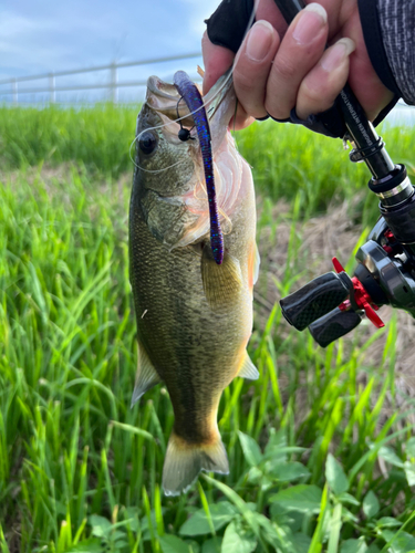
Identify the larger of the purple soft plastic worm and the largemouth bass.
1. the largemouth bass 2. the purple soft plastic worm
1.
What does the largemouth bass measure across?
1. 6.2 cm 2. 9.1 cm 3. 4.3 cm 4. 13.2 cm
2.
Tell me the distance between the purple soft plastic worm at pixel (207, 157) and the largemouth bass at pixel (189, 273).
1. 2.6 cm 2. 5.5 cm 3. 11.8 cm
3.
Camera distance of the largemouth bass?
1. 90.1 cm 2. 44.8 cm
2.
